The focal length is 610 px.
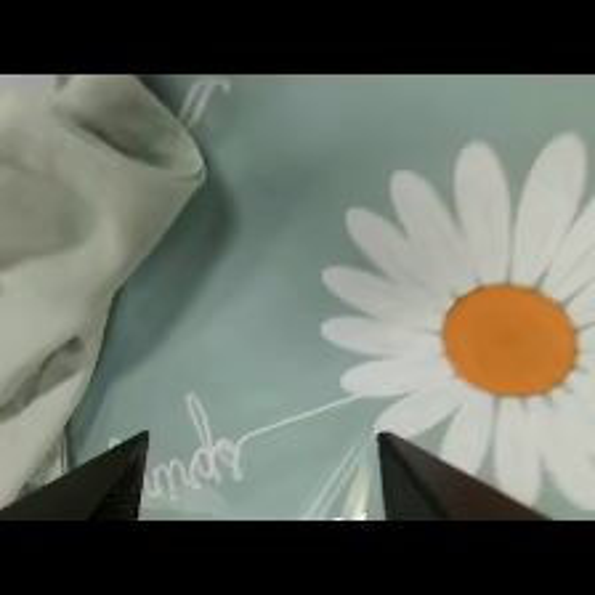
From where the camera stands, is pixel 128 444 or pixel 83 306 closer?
pixel 128 444

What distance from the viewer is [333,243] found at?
21.2 centimetres

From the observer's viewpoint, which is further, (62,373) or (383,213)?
(62,373)

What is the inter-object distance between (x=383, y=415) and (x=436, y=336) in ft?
0.136

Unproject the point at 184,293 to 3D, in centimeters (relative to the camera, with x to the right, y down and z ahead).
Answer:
(-3.1, -1.6, 25.5)

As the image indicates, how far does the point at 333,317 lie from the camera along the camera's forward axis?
0.739ft

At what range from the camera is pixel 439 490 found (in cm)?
15.0

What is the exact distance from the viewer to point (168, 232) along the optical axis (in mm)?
246

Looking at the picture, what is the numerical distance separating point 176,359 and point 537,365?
149mm

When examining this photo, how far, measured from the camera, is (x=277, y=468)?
273 mm

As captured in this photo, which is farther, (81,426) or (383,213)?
(81,426)

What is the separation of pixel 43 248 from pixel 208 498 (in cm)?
14.4

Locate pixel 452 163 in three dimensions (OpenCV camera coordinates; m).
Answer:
(0.058, -0.050, 0.182)

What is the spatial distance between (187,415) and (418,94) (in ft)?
0.571

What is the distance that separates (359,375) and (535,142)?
3.96 inches

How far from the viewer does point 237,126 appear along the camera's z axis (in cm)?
21.0

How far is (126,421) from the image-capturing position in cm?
31.1

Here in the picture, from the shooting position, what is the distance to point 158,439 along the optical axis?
0.306 m

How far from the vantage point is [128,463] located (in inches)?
6.75

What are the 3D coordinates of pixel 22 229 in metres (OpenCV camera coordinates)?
(-0.106, -0.045, 0.274)
